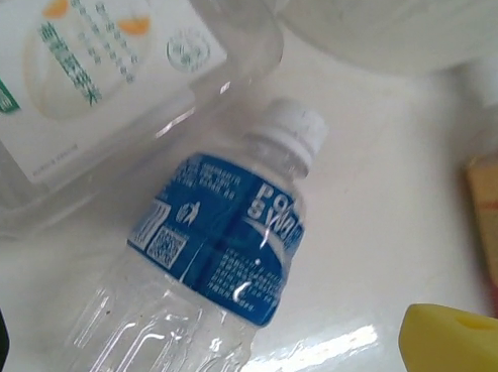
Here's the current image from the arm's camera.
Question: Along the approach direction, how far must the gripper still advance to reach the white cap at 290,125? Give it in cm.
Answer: Roughly 8.8 cm.

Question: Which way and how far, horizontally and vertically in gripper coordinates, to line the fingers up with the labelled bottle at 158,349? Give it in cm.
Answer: Left: 1.9 cm and down: 7.9 cm.

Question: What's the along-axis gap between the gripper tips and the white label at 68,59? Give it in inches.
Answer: Roughly 2.9 in.

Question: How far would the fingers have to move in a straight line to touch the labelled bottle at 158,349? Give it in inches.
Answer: Roughly 4.0 in.

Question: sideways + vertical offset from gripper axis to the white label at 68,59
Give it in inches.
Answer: Left: 1.9 in and up: 1.9 in.

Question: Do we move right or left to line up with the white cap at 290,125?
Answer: Right.

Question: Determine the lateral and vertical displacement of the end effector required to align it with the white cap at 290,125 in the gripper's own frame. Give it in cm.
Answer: Right: 3.7 cm and up: 2.1 cm.

